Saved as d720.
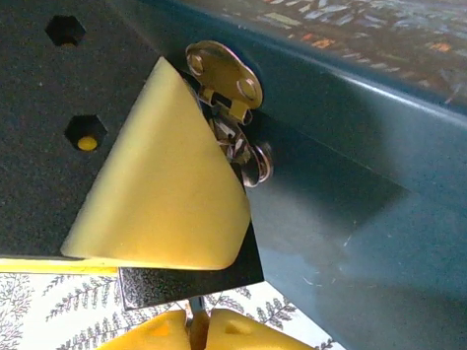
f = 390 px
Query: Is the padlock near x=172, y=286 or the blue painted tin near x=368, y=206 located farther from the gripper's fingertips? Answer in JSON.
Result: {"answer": "blue painted tin"}
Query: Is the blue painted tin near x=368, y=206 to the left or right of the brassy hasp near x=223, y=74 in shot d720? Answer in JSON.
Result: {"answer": "right"}
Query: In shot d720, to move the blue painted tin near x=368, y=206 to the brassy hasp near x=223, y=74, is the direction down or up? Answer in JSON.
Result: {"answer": "up"}
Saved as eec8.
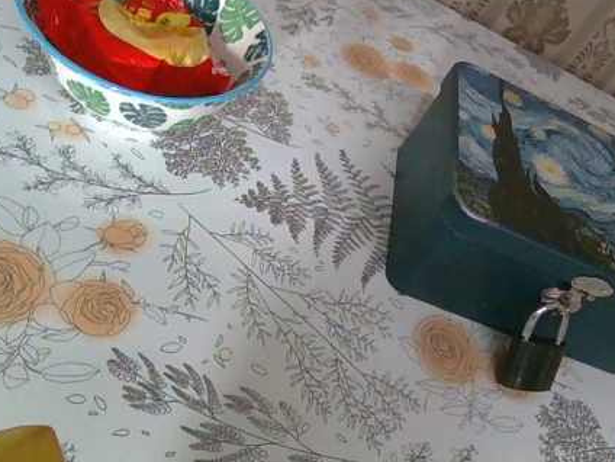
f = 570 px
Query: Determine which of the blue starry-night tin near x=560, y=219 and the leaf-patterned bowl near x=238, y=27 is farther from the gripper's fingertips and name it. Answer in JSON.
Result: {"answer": "leaf-patterned bowl"}
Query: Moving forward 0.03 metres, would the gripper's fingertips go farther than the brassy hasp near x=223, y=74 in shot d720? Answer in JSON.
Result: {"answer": true}
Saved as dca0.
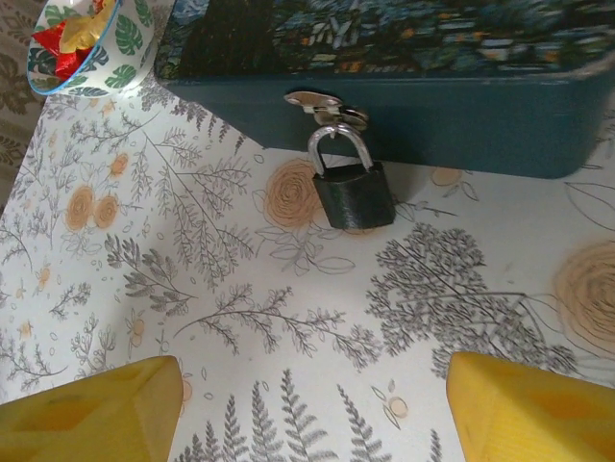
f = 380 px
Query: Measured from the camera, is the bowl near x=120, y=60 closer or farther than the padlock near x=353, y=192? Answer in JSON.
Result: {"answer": "farther"}
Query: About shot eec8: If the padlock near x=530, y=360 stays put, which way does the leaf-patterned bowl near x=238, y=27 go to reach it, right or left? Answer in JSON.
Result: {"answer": "right"}
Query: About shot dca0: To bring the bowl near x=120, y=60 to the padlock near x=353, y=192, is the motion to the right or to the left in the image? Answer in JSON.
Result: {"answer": "right"}
